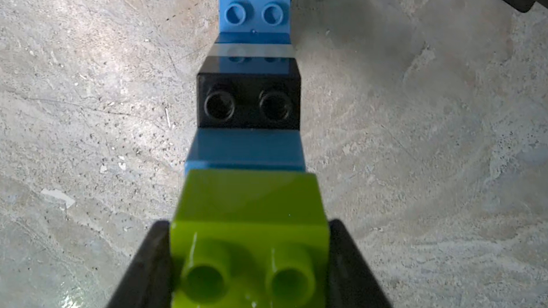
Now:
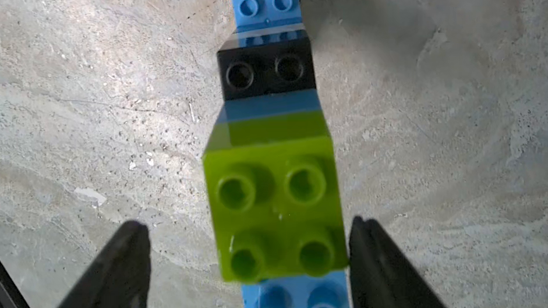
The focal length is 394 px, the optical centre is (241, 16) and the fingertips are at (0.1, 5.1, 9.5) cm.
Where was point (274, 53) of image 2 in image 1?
[259, 86]
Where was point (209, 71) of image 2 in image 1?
[187, 77]
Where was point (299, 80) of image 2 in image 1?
[284, 120]
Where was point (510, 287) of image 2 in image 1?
[477, 301]
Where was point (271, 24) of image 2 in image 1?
[258, 38]
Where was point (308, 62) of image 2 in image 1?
[295, 95]
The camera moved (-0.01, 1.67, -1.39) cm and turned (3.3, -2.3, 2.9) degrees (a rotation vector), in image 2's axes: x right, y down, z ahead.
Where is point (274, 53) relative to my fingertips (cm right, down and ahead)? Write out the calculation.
In image 1: (259, 86)
Lens distortion: small
Corrected for the turn = (259, 86) rotated by (-3.3, 2.3, -2.9) degrees = (279, 108)
Parallax in y = 108 - 53 = 55 px
Pixels from centre = 108 - 16 = 92 px
Depth = (focal length · move down - pixels from centre · move ahead) / parallax = (394 · 1.67 - 92 · (-1.39)) / 55 = (657.98 - (-127.88)) / 55 = 785.86 / 55 = 14.3 cm
Right of the camera = (x - centre x) · depth / focal length = (274 - 241) · 14.3 / 394 = 1.2 cm
Down from the camera = (y - centre y) · depth / focal length = (53 - 16) · 14.3 / 394 = 1.3 cm
Offset = (right, down, depth) - fingertips = (1.2, 1.3, 14.3) - (0.1, 5.1, 9.5) = (1.1, -3.8, 4.8) cm
Would the fingertips close on that exact spot? no
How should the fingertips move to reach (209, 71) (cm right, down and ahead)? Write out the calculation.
In image 1: (187, 77)
Lens distortion: small
Corrected for the turn = (187, 77) rotated by (-3.3, 2.3, -2.9) degrees = (206, 102)
Parallax in y = 102 - 71 = 31 px
Pixels from centre = 102 - 16 = 86 px
Depth = (focal length · move down - pixels from centre · move ahead) / parallax = (394 · 1.67 - 86 · (-1.39)) / 31 = (657.98 - (-119.54)) / 31 = 777.52 / 31 = 25.1 cm
Right of the camera ≈ -2.1 cm
Down from the camera ≈ 3.3 cm
Offset = (right, down, depth) - fingertips = (-2.1, 3.3, 25.1) - (0.1, 5.1, 9.5) = (-2.2, -1.8, 15.6) cm
Would the fingertips close on that exact spot? no
